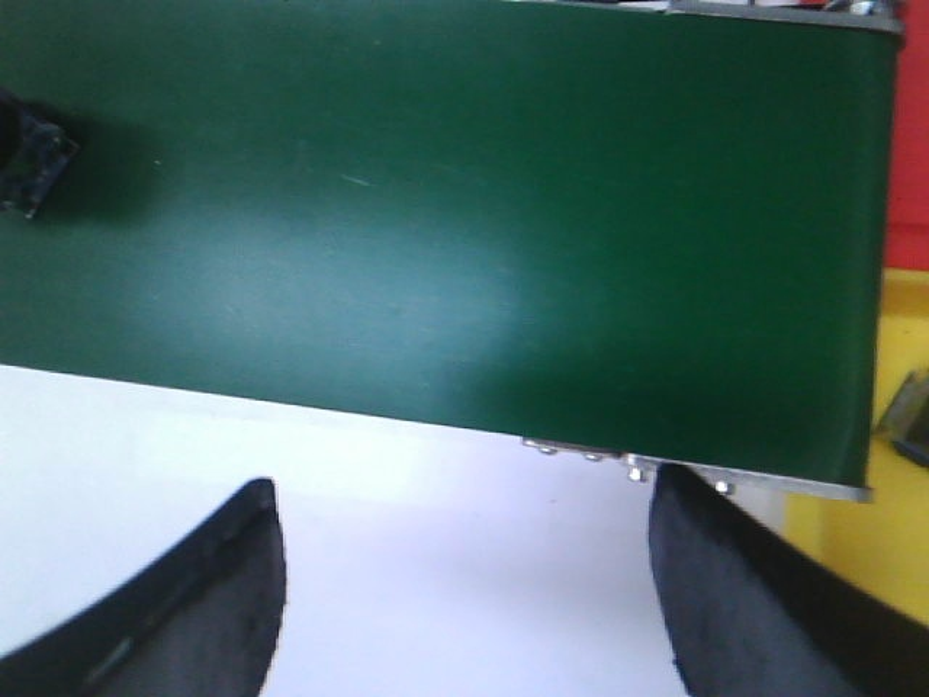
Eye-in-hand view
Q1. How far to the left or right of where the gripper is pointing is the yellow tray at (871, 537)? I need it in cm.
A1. 16.4 cm right, more or less.

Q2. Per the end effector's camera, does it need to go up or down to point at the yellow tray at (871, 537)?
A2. Down.

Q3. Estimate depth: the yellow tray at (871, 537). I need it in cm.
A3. About 29.5 cm from the camera.

